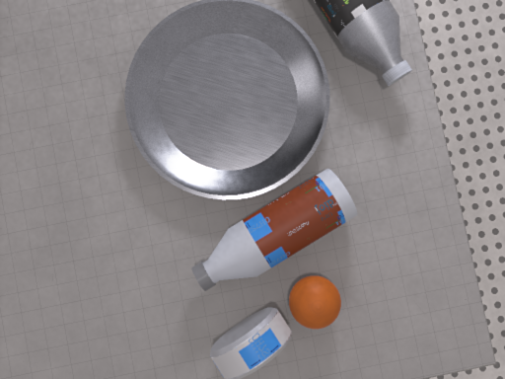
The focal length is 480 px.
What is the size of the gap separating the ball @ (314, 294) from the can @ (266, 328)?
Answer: around 1.0 centimetres
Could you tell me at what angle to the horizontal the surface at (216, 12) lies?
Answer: around 34°
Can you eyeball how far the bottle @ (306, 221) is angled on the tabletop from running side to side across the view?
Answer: around 31°
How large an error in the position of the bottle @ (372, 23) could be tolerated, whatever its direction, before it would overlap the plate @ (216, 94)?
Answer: around 2.6 centimetres
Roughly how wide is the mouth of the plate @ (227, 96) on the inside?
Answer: around 22.2 centimetres
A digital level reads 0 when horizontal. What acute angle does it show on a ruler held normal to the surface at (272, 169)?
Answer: around 59°
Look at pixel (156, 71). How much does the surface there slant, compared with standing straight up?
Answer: around 60°
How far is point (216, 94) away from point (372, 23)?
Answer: around 18.8 centimetres
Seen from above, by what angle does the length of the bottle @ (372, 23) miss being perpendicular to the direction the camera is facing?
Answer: around 59°
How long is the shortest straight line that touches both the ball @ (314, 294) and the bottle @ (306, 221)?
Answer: around 2.8 centimetres
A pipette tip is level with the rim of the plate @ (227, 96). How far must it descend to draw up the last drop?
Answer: around 2.0 centimetres
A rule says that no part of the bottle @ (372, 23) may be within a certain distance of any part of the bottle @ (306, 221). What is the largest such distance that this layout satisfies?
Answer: around 11.5 centimetres
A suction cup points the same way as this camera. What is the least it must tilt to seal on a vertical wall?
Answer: around 87°
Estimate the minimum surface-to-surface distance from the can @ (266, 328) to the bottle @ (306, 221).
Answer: around 3.6 centimetres
